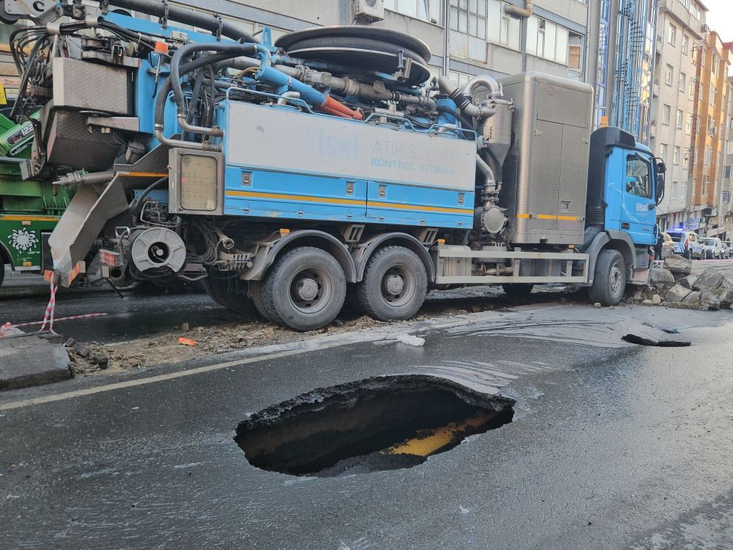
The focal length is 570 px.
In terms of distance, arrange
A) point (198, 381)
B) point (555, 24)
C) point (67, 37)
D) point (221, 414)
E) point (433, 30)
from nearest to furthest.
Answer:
point (221, 414), point (198, 381), point (67, 37), point (433, 30), point (555, 24)

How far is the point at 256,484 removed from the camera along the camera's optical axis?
3.12 meters

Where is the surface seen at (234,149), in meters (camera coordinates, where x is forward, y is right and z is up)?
(6.29, -1.41, 1.34)

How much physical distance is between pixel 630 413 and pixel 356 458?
6.98ft

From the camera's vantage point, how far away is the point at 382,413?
4674 millimetres

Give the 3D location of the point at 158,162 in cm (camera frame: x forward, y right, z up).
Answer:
(634, -222, 121)

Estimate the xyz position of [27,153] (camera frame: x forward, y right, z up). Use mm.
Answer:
(8817, -4956, 1782)

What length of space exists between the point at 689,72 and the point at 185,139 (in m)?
49.0

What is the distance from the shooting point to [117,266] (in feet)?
20.2

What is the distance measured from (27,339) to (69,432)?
2047mm

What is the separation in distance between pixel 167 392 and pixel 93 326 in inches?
125

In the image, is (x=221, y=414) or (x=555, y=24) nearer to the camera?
(x=221, y=414)

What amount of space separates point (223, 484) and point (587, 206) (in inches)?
352

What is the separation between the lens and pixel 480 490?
3.02 m

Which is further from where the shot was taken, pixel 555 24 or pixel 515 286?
pixel 555 24

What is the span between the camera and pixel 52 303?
5.89 meters

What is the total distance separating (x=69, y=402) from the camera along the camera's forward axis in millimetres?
4294

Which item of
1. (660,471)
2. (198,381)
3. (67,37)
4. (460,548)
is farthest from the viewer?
(67,37)

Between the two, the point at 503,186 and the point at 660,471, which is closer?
the point at 660,471

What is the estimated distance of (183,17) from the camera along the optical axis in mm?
6866

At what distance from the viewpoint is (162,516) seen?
275 centimetres

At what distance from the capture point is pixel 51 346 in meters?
5.07

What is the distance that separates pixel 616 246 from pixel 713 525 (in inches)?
338
